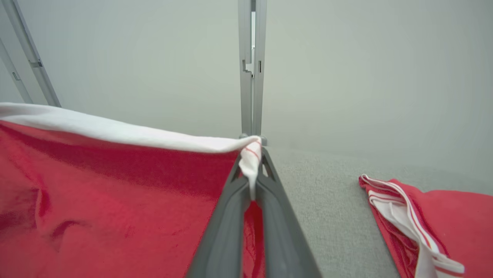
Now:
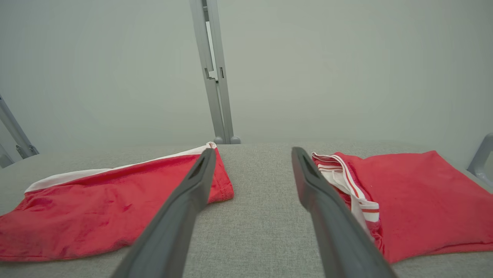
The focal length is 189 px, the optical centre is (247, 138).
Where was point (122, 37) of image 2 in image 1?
[162, 18]
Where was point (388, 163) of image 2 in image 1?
[458, 205]
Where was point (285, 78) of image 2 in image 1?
[328, 81]
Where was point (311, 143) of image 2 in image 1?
[352, 159]
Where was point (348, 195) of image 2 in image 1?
[412, 240]
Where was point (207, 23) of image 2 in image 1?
[253, 13]
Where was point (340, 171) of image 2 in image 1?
[400, 205]
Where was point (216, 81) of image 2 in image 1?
[252, 75]
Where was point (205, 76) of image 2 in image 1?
[241, 68]
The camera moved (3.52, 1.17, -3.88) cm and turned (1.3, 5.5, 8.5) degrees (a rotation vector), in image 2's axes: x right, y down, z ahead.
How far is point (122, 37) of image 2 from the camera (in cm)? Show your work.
Same point in image 1: (162, 18)
Lens distortion: small
Without the rotation = (162, 18) rotated by (-1.3, -5.5, -8.5) degrees = (123, 33)
Disparity in y = 33 - 37 = -4 px, too small to triangulate
Depth by eye: about 62.5 cm
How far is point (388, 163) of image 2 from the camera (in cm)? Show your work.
Same point in image 1: (458, 205)
Lens distortion: too large to triangulate
Depth by eye: about 28.7 cm
